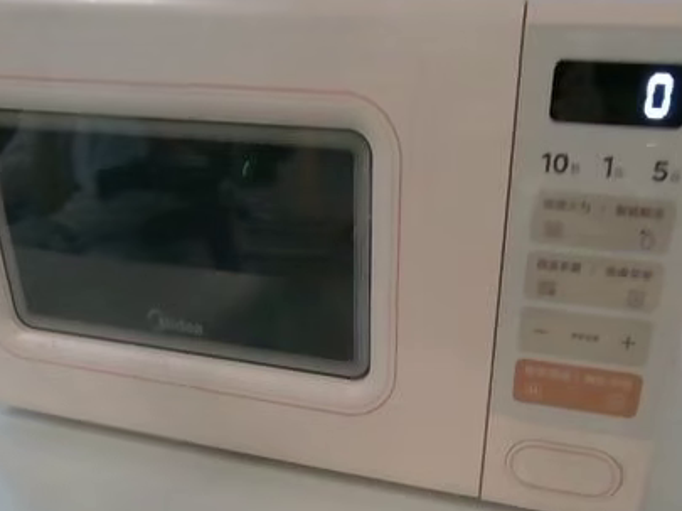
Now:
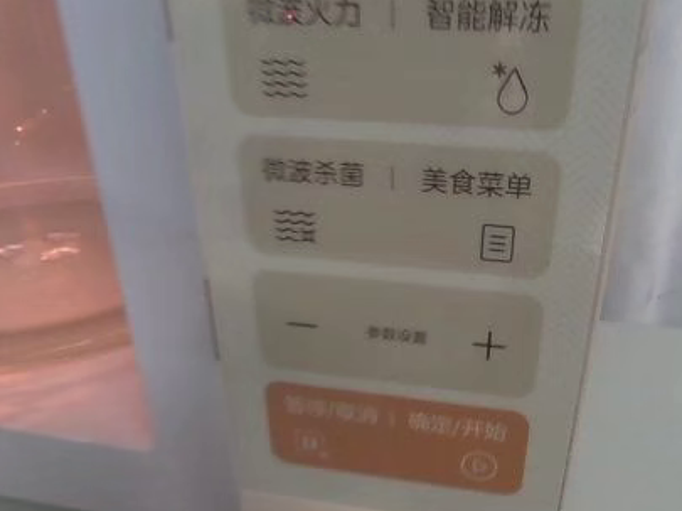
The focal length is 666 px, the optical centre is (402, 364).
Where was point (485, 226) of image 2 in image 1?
[631, 291]
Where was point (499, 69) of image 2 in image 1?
[642, 232]
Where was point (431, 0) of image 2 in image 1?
[618, 205]
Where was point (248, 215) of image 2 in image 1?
[525, 282]
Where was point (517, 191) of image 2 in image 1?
[646, 277]
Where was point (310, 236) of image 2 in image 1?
[552, 292]
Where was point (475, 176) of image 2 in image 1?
[629, 270]
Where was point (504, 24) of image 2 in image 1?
[646, 215]
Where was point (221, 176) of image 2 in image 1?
[517, 265]
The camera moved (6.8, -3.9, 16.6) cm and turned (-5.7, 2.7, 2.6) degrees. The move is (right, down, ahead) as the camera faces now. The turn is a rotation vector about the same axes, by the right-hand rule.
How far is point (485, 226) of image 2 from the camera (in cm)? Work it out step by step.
Match in image 1: (631, 291)
Lens distortion: small
Without the rotation = (631, 291) rotated by (5.7, -2.7, -2.6) degrees = (595, 215)
Shift in x = 595 − 485 = 110 px
Pixels from centre = 595 − 402 = 193 px
Depth = (focal length × move right − pixels from centre × move ahead) ÷ shift = (666 × 6.8 − 193 × 16.6) ÷ 110 = (4528.8 − 3203.8) ÷ 110 = 1325 ÷ 110 = 12.0 cm
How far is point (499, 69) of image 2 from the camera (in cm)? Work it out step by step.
Match in image 1: (642, 232)
Lens distortion: small
Without the rotation = (642, 232) rotated by (5.7, -2.7, -2.6) degrees = (605, 154)
Shift in x = 605 − 499 = 106 px
Pixels from centre = 605 − 402 = 203 px
Depth = (focal length × move right − pixels from centre × move ahead) ÷ shift = (666 × 6.8 − 203 × 16.6) ÷ 106 = (4528.8 − 3369.8) ÷ 106 = 1159 ÷ 106 = 10.9 cm
